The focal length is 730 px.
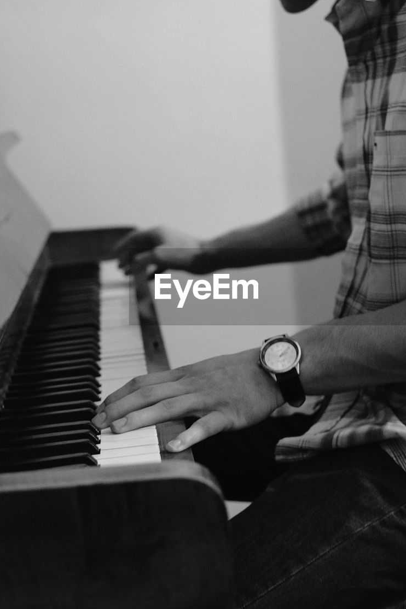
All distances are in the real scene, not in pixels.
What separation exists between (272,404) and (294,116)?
48.4 inches

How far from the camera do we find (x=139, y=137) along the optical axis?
1840 millimetres

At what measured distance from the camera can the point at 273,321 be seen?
2007mm

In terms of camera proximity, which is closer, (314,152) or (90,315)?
(90,315)

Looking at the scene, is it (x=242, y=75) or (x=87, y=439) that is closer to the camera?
(x=87, y=439)

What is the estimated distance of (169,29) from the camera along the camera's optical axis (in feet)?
5.84

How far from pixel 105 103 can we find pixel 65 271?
20.3 inches

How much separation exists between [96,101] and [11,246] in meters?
0.78

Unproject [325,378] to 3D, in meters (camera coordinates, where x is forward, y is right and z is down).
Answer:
(0.87, 0.14, 0.09)

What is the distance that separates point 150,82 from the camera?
5.93 ft

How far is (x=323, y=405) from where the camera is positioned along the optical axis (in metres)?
1.11

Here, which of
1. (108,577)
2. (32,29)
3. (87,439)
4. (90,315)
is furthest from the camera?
(32,29)

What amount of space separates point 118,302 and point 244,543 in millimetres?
565

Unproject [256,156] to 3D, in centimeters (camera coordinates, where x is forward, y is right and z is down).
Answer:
(190, 14, -39)

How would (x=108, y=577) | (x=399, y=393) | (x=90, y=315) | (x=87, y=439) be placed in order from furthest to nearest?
(x=90, y=315) → (x=399, y=393) → (x=87, y=439) → (x=108, y=577)

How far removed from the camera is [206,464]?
117cm

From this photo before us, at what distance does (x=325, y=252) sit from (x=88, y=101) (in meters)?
0.73

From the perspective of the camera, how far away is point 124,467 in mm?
517

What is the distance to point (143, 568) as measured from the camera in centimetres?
52

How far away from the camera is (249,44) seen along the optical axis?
6.00 feet

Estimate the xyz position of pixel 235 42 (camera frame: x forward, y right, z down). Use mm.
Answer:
(1821, 81, -656)

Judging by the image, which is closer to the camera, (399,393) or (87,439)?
(87,439)

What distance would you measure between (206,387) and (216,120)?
1209 millimetres
